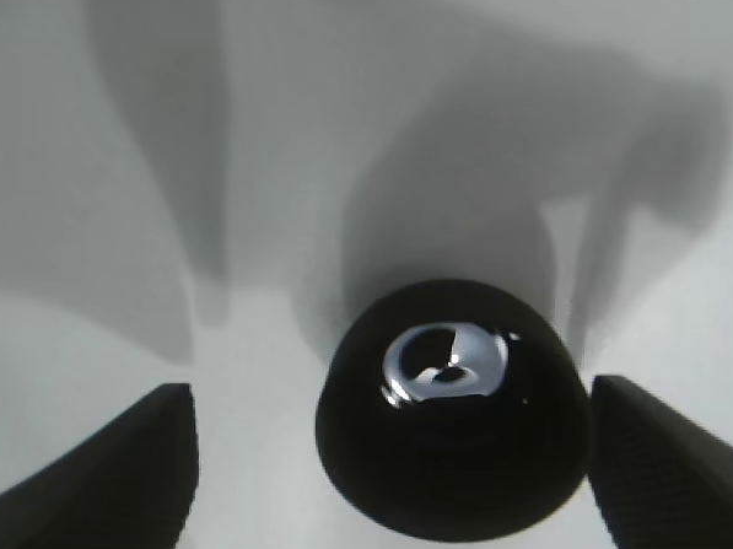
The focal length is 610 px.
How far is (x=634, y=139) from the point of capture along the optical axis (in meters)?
0.12

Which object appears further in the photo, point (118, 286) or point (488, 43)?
point (118, 286)

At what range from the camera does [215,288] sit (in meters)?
0.14

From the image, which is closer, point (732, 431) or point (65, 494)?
point (65, 494)

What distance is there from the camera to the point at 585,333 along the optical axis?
0.14 meters

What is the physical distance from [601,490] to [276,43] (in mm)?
103

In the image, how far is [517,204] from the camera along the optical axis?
0.417ft

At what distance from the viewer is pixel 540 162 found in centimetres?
12.3

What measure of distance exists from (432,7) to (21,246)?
0.335 feet

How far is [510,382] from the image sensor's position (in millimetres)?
129

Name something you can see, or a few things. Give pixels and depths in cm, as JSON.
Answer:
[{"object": "small black teacup", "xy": [456, 477], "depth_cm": 13.2}]

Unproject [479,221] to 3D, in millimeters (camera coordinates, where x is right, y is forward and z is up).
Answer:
(24, 129, 11)

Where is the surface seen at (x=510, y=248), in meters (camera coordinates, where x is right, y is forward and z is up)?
(0.031, 0.132, 0.006)

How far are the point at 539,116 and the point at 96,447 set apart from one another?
0.315 feet

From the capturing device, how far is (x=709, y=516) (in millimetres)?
80

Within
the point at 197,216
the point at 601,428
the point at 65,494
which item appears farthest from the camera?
the point at 197,216

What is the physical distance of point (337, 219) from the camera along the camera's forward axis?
0.13m

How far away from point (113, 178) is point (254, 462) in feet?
0.27
